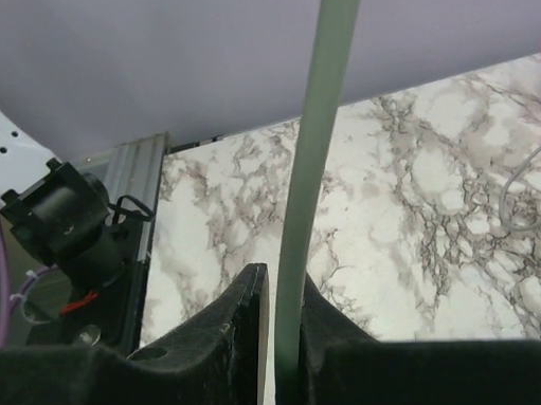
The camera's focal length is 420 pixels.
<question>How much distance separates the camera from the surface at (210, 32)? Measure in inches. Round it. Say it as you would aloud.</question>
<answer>Twenty-four inches</answer>
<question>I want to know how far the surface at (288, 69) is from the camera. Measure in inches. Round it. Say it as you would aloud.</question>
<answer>Twenty-six inches</answer>
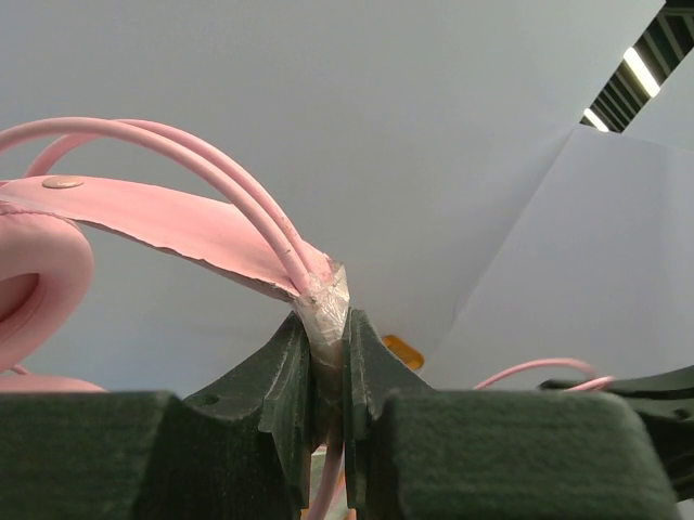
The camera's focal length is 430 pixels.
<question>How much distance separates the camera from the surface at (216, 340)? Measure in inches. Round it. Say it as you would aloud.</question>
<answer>Thirty-one inches</answer>
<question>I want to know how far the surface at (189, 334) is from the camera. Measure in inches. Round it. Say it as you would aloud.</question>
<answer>Thirty inches</answer>
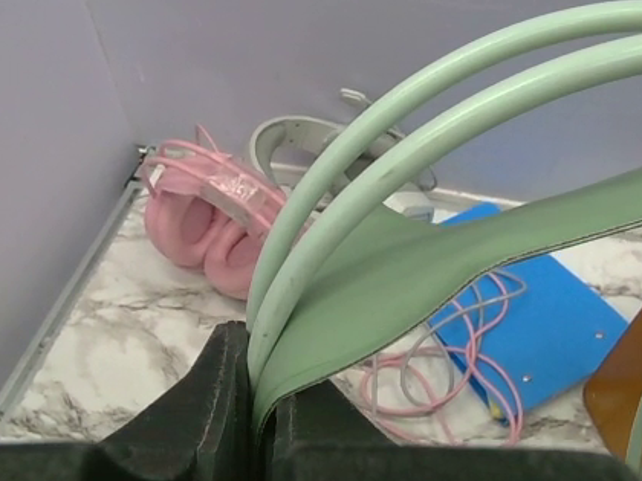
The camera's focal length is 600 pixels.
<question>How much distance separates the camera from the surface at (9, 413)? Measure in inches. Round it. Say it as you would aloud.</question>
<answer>Twenty-two inches</answer>
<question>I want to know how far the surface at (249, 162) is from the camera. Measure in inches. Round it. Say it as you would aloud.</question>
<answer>Twenty-three inches</answer>
